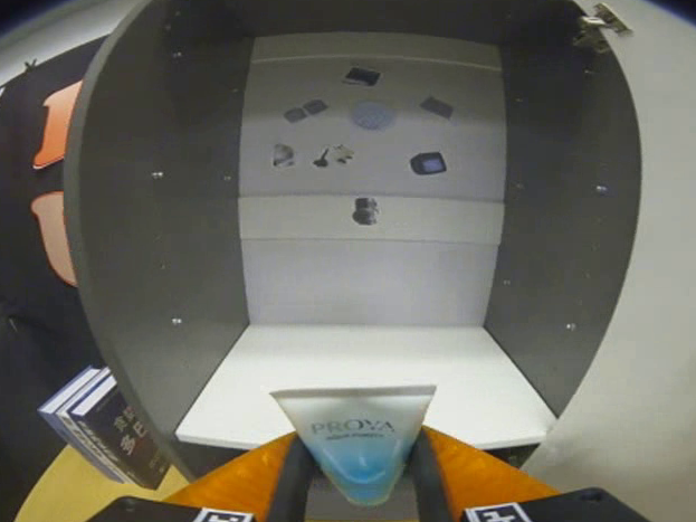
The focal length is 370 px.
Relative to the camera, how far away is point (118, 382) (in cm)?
22.9

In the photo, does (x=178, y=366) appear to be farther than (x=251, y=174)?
No

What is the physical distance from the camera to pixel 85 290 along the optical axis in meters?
0.194

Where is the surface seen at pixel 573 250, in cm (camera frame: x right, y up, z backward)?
(21.2, 1.8, -30.1)

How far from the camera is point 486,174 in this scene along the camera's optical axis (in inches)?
19.25

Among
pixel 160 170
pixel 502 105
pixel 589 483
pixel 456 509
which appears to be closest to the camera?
pixel 456 509

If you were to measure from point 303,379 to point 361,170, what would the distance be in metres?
0.324

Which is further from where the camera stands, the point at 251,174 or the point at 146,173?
the point at 251,174

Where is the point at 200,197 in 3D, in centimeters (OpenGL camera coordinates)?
(-15.9, 8.4, -37.2)

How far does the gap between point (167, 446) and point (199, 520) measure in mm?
268

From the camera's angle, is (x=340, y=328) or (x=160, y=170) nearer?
(x=160, y=170)

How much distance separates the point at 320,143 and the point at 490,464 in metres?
0.480

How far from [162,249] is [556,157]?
399 mm

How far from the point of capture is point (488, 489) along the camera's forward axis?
0.081 meters

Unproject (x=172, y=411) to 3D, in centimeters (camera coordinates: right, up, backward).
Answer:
(-16.6, -15.4, -28.5)

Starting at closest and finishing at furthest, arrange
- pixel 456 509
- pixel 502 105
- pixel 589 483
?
pixel 456 509, pixel 589 483, pixel 502 105

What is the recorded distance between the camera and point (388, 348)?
480 mm

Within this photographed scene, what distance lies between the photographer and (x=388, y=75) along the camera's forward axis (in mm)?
458

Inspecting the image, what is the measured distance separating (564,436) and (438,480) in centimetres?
24.4

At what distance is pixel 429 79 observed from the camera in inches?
17.99

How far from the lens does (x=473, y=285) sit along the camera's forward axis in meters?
0.535

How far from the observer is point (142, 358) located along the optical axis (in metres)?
0.252

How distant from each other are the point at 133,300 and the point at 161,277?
0.048 meters
